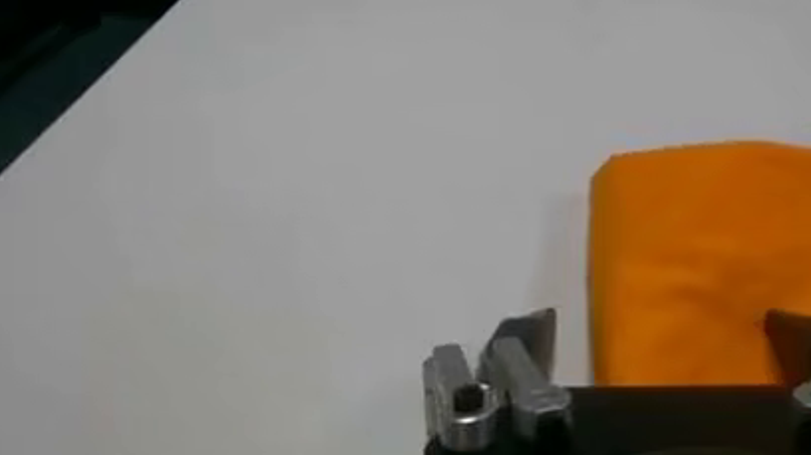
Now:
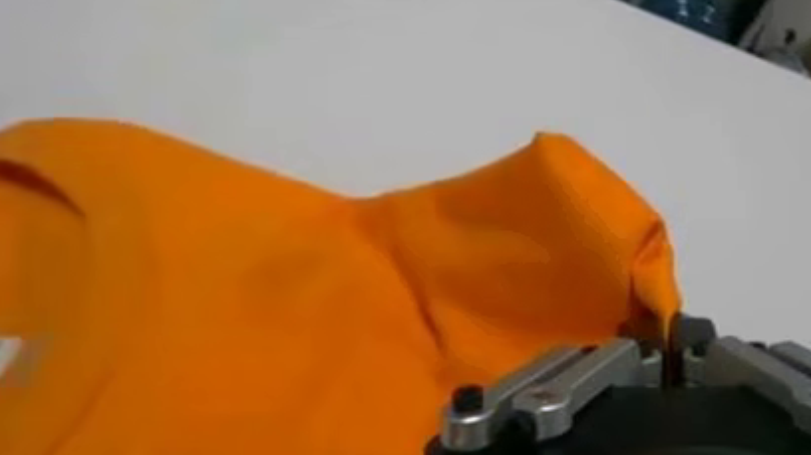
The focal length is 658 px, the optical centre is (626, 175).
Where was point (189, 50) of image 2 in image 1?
[729, 65]
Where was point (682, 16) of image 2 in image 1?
out of view
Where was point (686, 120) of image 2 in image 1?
out of view
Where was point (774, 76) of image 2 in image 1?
out of view
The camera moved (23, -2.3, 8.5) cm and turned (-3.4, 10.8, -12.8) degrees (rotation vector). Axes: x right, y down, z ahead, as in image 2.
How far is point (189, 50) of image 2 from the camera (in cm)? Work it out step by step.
Same point in image 1: (729, 65)
Lens distortion: small
With the camera's turn undone = (729, 65) rotated by (3.4, -10.8, 12.8) degrees = (632, 38)
Shift in x = 632 - 189 = 443 px
Pixels from centre = 632 - 626 = 6 px
Depth = (focal length · move right - pixels from centre · move ahead) / shift = (658 · 23 - 6 · 8.5) / 443 = (15134 - 51) / 443 = 15083 / 443 = 34.0 cm
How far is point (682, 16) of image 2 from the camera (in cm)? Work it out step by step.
Same point in image 1: out of view, so can't triangulate
Estimated depth ≈ 177.2 cm
